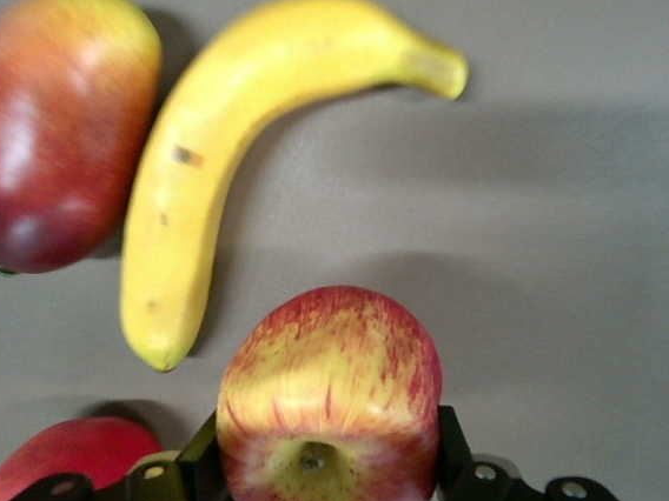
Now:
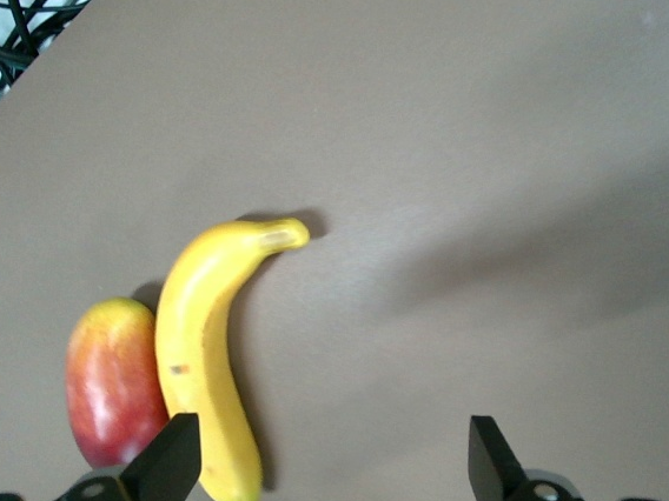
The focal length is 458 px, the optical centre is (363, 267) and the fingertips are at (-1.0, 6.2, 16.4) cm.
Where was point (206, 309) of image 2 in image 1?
[274, 99]
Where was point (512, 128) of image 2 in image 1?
out of view
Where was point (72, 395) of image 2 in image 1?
out of view
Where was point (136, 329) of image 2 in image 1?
[140, 64]
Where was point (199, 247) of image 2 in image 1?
[322, 10]
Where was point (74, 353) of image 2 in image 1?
[22, 36]
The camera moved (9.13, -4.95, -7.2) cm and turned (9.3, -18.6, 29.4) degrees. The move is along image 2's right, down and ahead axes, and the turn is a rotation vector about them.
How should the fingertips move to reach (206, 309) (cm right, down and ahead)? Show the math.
Same point in image 1: (274, 99)
Lens distortion: small
Corrected for the turn = (274, 99) rotated by (-9.3, 18.6, -29.4) degrees = (371, 205)
Disparity in x = 371 - 206 = 165 px
Pixels from centre = 371 - 363 = 8 px
Depth = (focal length * move right - pixels from centre * move ahead) / disparity = (458 * 9.13 - 8 * (-7.2)) / 165 = (4181.54 - (-57.6)) / 165 = 4239.14 / 165 = 25.7 cm
Right of the camera = (x - centre x) * depth / focal length = (206 - 363) * 25.7 / 458 = -8.8 cm
Down from the camera = (y - centre y) * depth / focal length = (309 - 267) * 25.7 / 458 = 2.4 cm
Offset = (right, down, depth) - fingertips = (-8.8, 2.4, 25.7) - (-1.0, 6.2, 16.4) = (-7.8, -3.8, 9.3) cm
If I closed now, would that point be between the fingertips? no
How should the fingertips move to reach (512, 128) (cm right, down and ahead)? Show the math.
Same point in image 1: out of view, so can't triangulate
Depth: about 22.0 cm
Right of the camera = (x - centre x) * depth / focal length = (512 - 363) * 22.0 / 458 = 7.2 cm
Down from the camera = (y - centre y) * depth / focal length = (128 - 267) * 22.0 / 458 = -6.7 cm
Offset = (right, down, depth) - fingertips = (7.2, -6.7, 22.0) - (-1.0, 6.2, 16.4) = (8.2, -12.9, 5.6) cm
If I closed now, would that point be between the fingertips? no
